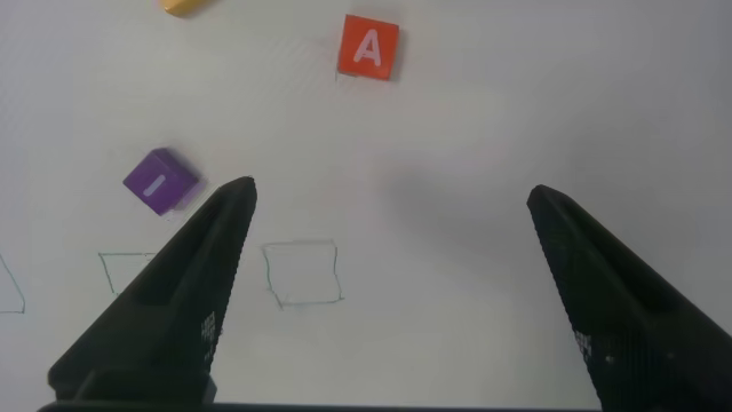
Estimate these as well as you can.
### Estimate the distance between the camera and the point at 572,244. Round it. Say it as you would aloud.
four inches

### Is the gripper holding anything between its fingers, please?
No, there is nothing held between the gripper's fingers.

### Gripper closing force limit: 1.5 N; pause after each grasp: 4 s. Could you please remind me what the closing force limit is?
The closing force limit is 1.5 N.

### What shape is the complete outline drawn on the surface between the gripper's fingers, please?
It is roughly a square.

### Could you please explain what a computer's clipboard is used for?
A clipboard temporarily holds copied or cut content so that it can be pasted elsewhere.

### At what distance from the camera does the block at 368,48 appear? Round it. Say it as you would aloud.
eight inches

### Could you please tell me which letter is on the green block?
There is no green block in view, but the red-orange block has the letter A on it.

